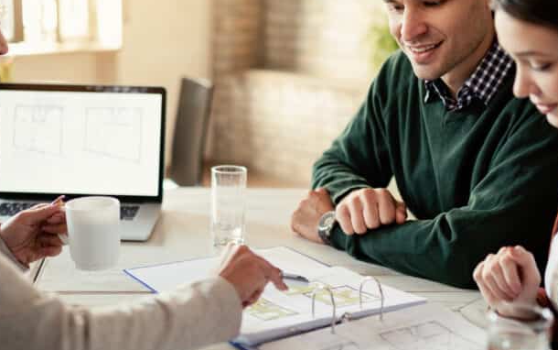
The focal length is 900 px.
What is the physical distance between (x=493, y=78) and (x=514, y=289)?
1.87ft

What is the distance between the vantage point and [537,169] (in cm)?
166

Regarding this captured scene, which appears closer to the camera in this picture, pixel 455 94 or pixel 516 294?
pixel 516 294

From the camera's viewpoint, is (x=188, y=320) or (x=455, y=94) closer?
(x=188, y=320)

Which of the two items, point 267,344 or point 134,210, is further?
point 134,210

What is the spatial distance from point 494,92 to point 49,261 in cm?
93

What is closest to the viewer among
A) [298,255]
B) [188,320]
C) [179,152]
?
[188,320]

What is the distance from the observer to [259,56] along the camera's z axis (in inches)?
254

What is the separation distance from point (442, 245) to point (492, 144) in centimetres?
30

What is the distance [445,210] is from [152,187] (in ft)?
2.17

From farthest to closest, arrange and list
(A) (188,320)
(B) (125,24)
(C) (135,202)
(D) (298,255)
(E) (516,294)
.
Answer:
(B) (125,24)
(C) (135,202)
(D) (298,255)
(E) (516,294)
(A) (188,320)

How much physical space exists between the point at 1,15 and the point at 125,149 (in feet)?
2.71

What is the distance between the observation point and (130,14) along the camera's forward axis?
5782mm

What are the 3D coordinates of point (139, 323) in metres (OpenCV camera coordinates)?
(-0.16, 0.17, 1.05)

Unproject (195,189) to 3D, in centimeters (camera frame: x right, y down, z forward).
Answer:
(-21, 4, 228)

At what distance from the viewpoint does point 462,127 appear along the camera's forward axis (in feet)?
6.18

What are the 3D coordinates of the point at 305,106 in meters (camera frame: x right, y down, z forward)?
(0.17, -0.44, 5.82)

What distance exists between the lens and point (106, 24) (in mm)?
5764

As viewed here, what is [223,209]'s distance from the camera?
5.99 feet

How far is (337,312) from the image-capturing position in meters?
1.40

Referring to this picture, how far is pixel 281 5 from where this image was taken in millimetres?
6252

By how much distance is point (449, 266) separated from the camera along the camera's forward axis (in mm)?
1590

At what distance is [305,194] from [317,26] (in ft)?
13.1
